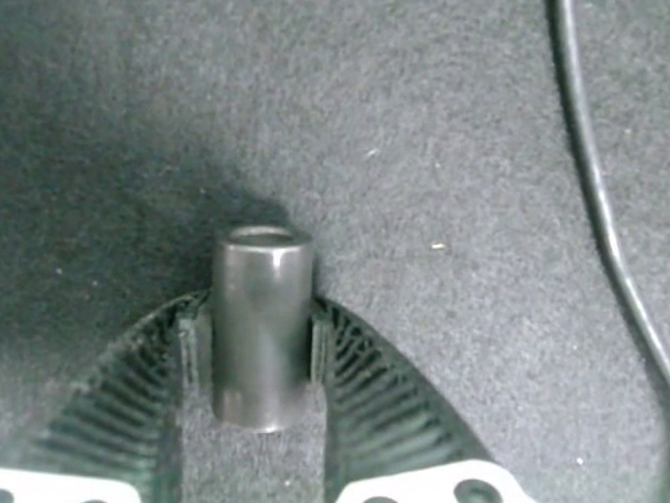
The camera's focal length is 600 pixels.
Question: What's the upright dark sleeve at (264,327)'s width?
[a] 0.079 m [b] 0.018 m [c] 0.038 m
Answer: b

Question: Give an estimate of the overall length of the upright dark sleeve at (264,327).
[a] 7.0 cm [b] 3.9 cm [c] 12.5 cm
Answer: b

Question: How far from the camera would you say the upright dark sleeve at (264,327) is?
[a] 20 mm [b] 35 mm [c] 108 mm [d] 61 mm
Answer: c

